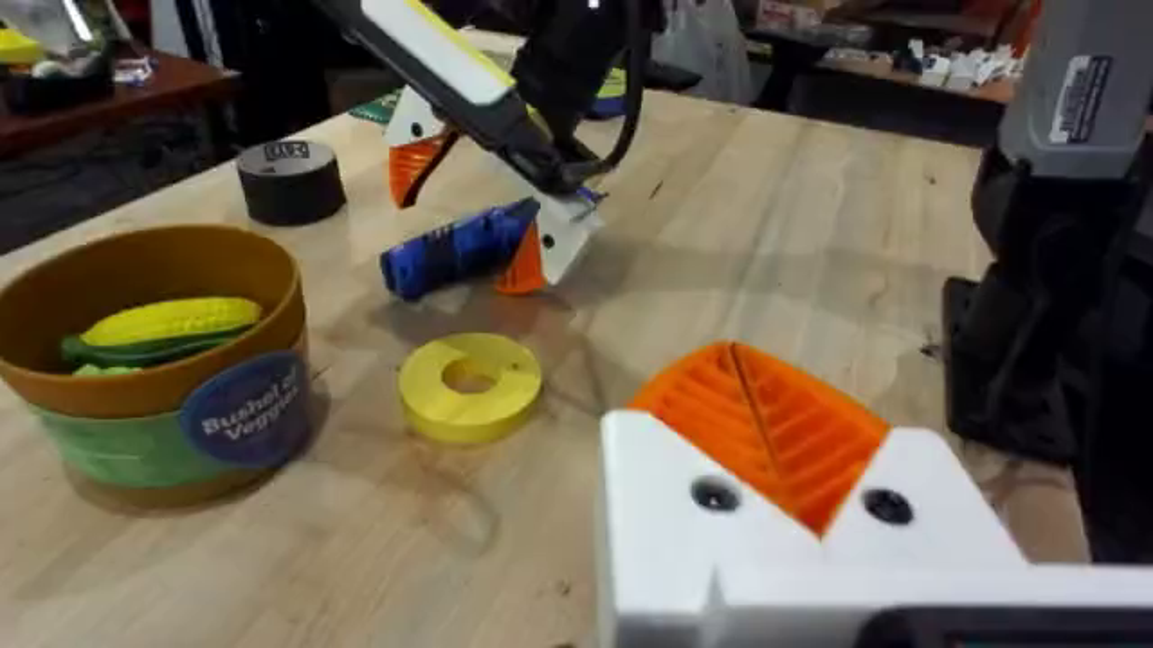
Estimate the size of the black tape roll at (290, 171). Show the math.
Real span: about 8.3 cm
Edges: (243, 193), (338, 171)
Apparent span = sqrt((338 - 243)^2 + (193 - 171)^2) = 98 px
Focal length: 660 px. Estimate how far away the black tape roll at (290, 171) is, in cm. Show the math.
Distance = focal length * real span / apparent span = 660 * 8.3 / 98 = 55.9 cm
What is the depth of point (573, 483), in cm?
36.6
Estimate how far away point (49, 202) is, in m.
2.497
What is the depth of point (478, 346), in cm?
43.6
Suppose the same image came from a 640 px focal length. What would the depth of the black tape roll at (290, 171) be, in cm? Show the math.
Distance = focal length * real span / apparent span = 640 * 8.3 / 98 = 54.2 cm
